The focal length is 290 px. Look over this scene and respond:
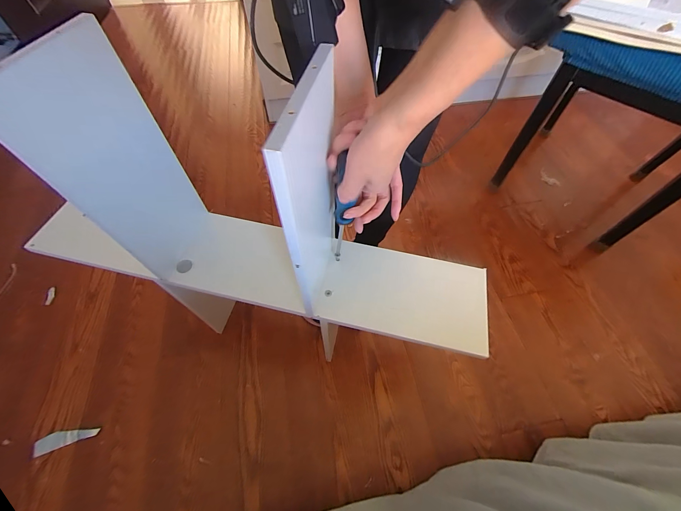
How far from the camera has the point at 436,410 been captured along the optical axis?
25.33 inches

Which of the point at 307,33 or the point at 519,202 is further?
the point at 519,202

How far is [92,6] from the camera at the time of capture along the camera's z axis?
4.829ft

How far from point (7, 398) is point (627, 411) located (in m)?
1.333

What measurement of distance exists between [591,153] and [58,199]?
200.0 cm

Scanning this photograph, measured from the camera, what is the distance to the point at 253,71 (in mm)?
1308

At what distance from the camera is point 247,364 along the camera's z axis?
684mm

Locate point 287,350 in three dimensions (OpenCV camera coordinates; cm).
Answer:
(-13.0, 23.0, 70.4)

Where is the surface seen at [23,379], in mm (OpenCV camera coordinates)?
(-722, 283, 660)

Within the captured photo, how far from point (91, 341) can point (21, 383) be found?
0.478 ft

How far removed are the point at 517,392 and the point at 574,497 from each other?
0.384 m

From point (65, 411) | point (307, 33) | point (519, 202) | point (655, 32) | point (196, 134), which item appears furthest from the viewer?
point (196, 134)

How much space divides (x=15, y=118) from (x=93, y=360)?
0.676 metres

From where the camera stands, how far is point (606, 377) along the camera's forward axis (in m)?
0.654

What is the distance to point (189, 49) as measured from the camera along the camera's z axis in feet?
4.715

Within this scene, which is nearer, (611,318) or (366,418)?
(366,418)

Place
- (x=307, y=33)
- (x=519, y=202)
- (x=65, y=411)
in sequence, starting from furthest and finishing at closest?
(x=519, y=202)
(x=65, y=411)
(x=307, y=33)

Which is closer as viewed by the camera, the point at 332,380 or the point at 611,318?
the point at 332,380

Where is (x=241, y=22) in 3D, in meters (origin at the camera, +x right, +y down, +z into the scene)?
(-0.535, -1.257, 1.567)

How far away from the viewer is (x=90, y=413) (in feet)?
2.010

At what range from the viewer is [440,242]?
34.07 inches

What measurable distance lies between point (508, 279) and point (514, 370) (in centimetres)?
24.3

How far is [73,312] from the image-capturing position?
0.829 m
